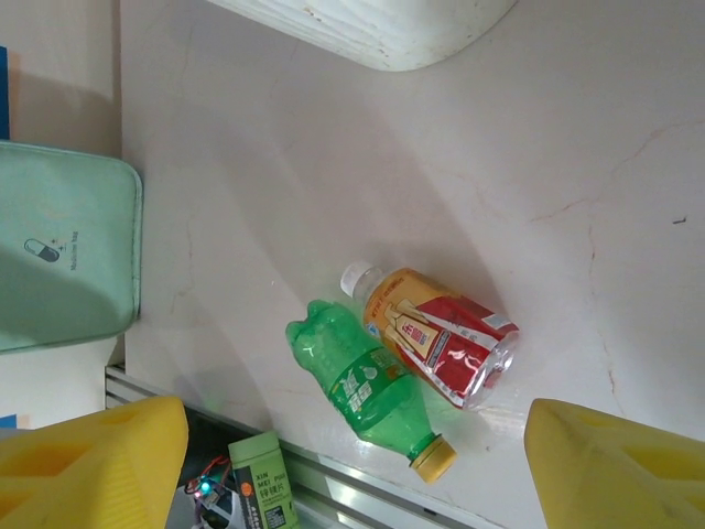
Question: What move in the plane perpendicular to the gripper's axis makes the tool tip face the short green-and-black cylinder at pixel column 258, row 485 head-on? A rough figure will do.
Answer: Adjust 91 mm left and 299 mm down.

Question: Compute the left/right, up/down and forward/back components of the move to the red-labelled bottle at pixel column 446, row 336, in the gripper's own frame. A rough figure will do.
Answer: Move 57 mm right, 88 mm down and 151 mm forward.

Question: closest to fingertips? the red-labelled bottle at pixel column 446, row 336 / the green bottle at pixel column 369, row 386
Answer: My pick is the red-labelled bottle.

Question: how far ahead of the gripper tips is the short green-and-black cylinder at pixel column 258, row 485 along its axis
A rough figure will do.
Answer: Something like 201 mm.

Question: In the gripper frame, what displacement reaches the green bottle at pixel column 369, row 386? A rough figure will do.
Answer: Using the gripper's own axes, the move from the fingertips to the green bottle at pixel column 369, row 386 is 11 mm right, 145 mm down and 170 mm forward.

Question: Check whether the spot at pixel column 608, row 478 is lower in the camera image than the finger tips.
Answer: Yes.

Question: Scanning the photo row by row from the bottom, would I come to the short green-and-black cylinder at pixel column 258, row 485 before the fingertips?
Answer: Yes.

